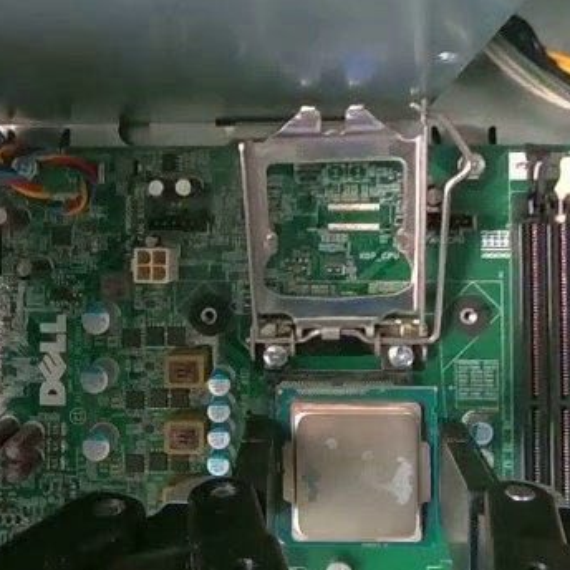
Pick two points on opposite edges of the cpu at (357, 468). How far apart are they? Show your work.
Physical size ≈ 3.5 cm
Opposite edges: (357, 400), (357, 542)
Size in the image = 542 - 400 = 142 px
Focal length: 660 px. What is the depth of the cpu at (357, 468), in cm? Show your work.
Depth = focal length * physical size / size in the image = 660 * 3.5 / 142 = 16.3 cm
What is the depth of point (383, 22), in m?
0.10
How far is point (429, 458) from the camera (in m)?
0.15
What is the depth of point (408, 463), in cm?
15.4
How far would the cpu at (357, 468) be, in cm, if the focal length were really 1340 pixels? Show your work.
Depth = focal length * physical size / size in the image = 1340 * 3.5 / 142 = 33.0 cm
